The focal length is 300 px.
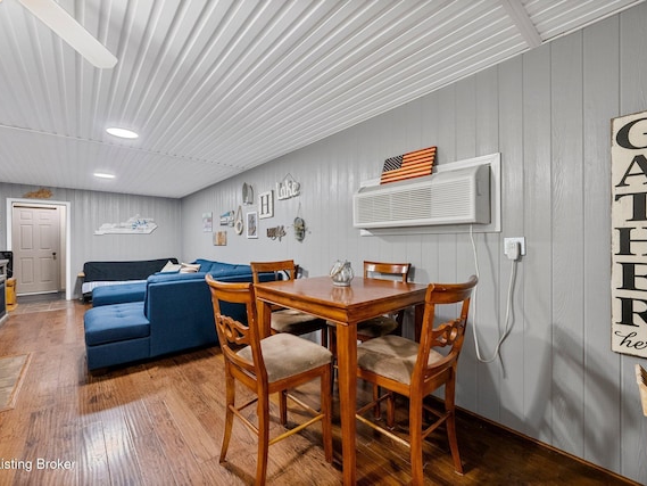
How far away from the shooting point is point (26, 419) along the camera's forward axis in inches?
72.7

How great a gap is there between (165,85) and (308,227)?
6.08 feet

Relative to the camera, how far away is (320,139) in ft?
10.4

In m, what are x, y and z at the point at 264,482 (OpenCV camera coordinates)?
(-0.27, 1.08, 1.33)

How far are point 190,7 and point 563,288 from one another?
238 centimetres

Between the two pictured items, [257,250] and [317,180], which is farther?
[257,250]

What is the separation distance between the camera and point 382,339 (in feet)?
5.71

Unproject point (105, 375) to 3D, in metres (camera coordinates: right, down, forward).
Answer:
(-1.93, 1.16, 2.52)

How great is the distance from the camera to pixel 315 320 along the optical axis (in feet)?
7.55

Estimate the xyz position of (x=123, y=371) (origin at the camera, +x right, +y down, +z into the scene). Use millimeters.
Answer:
(-1828, 1170, 2611)

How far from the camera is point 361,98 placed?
2302 mm

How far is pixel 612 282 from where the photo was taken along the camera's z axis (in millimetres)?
1514

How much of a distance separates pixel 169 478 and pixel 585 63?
2.99 meters

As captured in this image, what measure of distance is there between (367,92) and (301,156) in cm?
136

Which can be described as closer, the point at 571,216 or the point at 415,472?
the point at 415,472

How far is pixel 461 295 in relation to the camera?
1.33 m

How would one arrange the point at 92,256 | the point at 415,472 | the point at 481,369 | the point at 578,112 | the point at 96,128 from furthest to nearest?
the point at 92,256 → the point at 96,128 → the point at 481,369 → the point at 578,112 → the point at 415,472

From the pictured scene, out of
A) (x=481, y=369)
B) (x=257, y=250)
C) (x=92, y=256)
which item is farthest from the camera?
(x=92, y=256)

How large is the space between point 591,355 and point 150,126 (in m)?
3.65

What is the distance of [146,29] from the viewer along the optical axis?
1485mm

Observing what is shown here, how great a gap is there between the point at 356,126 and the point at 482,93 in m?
1.11

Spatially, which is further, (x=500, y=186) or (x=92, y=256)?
(x=92, y=256)

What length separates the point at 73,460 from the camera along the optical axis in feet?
5.02
